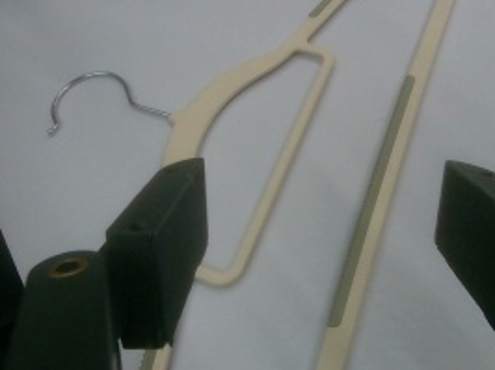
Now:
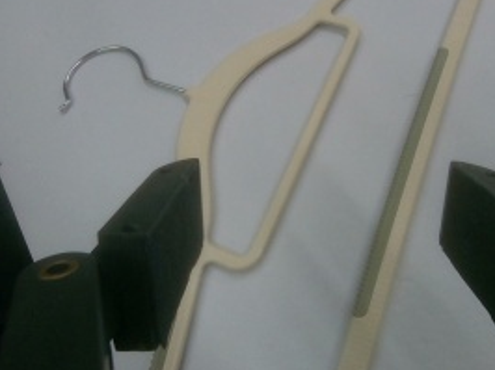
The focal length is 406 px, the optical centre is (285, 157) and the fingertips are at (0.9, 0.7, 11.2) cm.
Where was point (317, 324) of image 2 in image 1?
[294, 334]
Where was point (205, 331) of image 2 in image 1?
[189, 344]
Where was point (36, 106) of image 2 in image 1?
[23, 130]
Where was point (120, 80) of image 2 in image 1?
[106, 105]
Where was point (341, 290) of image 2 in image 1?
[317, 303]
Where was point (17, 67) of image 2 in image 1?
[4, 91]
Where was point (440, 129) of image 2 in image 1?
[407, 150]
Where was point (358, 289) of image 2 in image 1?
[332, 300]
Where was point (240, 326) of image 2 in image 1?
[223, 338]
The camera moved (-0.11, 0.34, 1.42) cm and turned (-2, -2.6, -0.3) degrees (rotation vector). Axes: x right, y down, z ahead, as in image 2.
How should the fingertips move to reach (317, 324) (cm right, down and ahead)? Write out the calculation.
In image 1: (294, 334)
Lens distortion: small
Without the rotation = (294, 334) rotated by (2, 2.6, 0.3) degrees = (311, 318)
Disparity in x = 311 − 317 = -6 px, too small to triangulate
Estimated depth ≈ 16.7 cm
Right of the camera = (x − centre x) × depth / focal length = (317 − 285) × 16.7 / 406 = 1.3 cm
Down from the camera = (y − centre y) × depth / focal length = (324 − 157) × 16.7 / 406 = 6.9 cm
Offset = (right, down, depth) − fingertips = (1.3, 6.9, 16.7) − (0.9, 0.7, 11.2) = (0.4, 6.2, 5.5) cm
Between the fingers? no
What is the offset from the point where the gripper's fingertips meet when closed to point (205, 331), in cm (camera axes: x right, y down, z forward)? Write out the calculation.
In image 1: (189, 344)
Lens distortion: small
Without the rotation = (189, 344) rotated by (2, 2.6, 0.3) degrees = (209, 325)
Disparity in y = 325 − 331 = -6 px, too small to triangulate
Estimated depth ≈ 16.9 cm
Right of the camera = (x − centre x) × depth / focal length = (205 − 285) × 16.9 / 406 = -3.3 cm
Down from the camera = (y − centre y) × depth / focal length = (331 − 157) × 16.9 / 406 = 7.2 cm
Offset = (right, down, depth) − fingertips = (-3.3, 7.2, 16.9) − (0.9, 0.7, 11.2) = (-4.2, 6.5, 5.7) cm
Between the fingers? no
